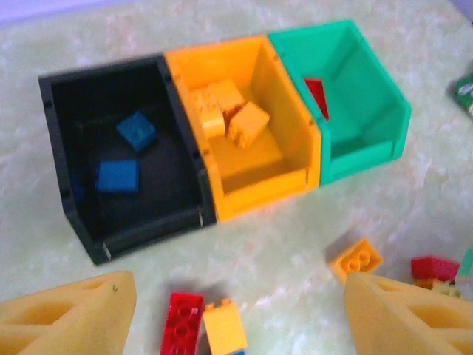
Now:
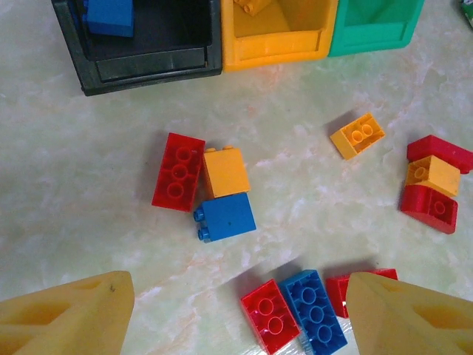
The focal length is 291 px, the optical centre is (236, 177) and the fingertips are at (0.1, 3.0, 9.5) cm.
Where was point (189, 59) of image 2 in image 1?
[186, 219]
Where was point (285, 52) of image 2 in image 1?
[276, 193]
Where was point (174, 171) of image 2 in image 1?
[176, 330]
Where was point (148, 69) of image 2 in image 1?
[150, 234]
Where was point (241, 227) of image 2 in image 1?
out of view
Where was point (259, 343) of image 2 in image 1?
out of view
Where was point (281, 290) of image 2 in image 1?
out of view
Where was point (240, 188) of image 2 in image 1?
[237, 346]
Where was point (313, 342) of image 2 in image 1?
out of view
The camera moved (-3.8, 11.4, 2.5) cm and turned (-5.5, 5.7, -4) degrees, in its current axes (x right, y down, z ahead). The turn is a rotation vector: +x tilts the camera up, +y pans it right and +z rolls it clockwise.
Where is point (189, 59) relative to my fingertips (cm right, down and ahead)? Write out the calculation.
In image 1: (186, 219)
Lens distortion: small
Corrected for the turn = (186, 219) rotated by (5.5, -5.7, 4) degrees = (154, 187)
Shift in y = 187 − 59 = 128 px
Pixels from centre = 187 − 177 = 10 px
Depth = (focal length × move down − pixels from centre × move ahead) / shift = (291 × 11.4 − 10 × 2.5) / 128 = (3317.4 − 25) / 128 = 3292.4 / 128 = 25.7 cm
Right of the camera = (x − centre x) × depth / focal length = (189 − 236) × 25.7 / 291 = -4.2 cm
Down from the camera = (y − centre y) × depth / focal length = (59 − 177) × 25.7 / 291 = -10.4 cm
From the fingertips = (right, down, depth) − fingertips = (-4.2, -10.4, 25.7) − (0.1, 3.0, 9.5) = (-4.3, -13.4, 16.2) cm
Between the fingers? no
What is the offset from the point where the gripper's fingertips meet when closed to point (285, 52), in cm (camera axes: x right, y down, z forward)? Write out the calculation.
In image 1: (276, 193)
Lens distortion: small
Corrected for the turn = (276, 193) rotated by (5.5, -5.7, 4) degrees = (247, 167)
Shift in y = 167 − 52 = 115 px
Pixels from centre = 167 − 177 = -10 px
Depth = (focal length × move down − pixels from centre × move ahead) / shift = (291 × 11.4 − (-10) × 2.5) / 115 = (3317.4 − (-25)) / 115 = 3342.4 / 115 = 29.1 cm
Right of the camera = (x − centre x) × depth / focal length = (285 − 236) × 29.1 / 291 = 4.9 cm
Down from the camera = (y − centre y) × depth / focal length = (52 − 177) × 29.1 / 291 = -12.5 cm
From the fingertips = (right, down, depth) − fingertips = (4.9, -12.5, 29.1) − (0.1, 3.0, 9.5) = (4.8, -15.5, 19.6) cm
Between the fingers? no
